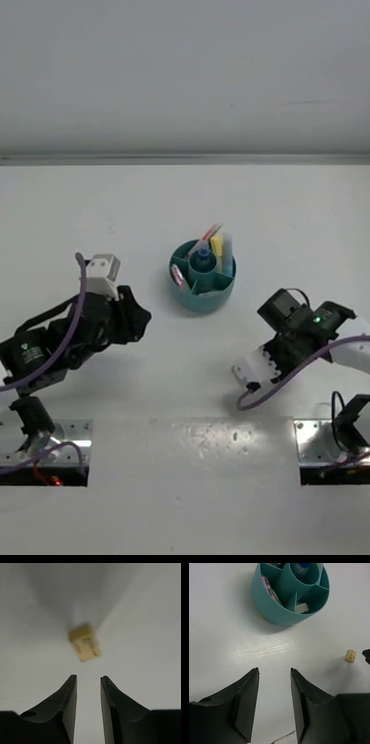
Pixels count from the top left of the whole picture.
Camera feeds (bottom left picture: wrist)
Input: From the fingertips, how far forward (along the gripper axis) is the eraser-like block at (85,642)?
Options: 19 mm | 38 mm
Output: 38 mm
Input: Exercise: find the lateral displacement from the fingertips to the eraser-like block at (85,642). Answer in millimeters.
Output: 3 mm to the left.
